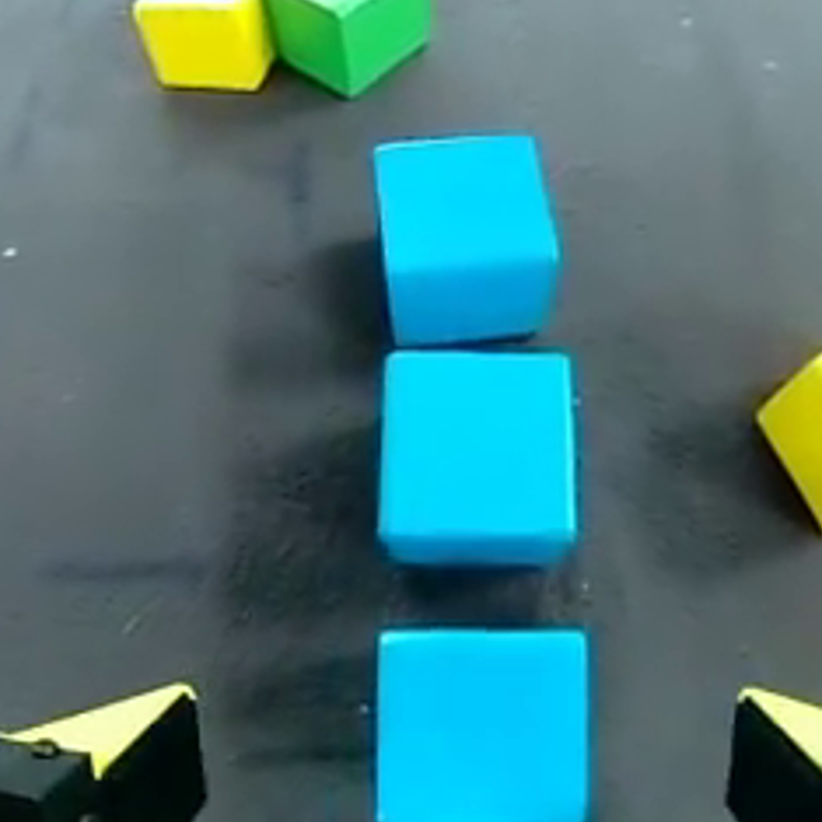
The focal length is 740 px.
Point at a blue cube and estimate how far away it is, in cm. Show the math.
Location: (473, 257)
Endpoints: (382, 248), (556, 230)
Apparent span = sqrt((556 - 382)**2 + (248 - 230)**2) = 175 px
Real span ~ 3.1 cm
Depth = focal length * real span / apparent span = 740 * 3.1 / 175 = 13.1 cm
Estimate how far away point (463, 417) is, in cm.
11.5
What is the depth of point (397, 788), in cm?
9.6
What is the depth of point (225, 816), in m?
0.119
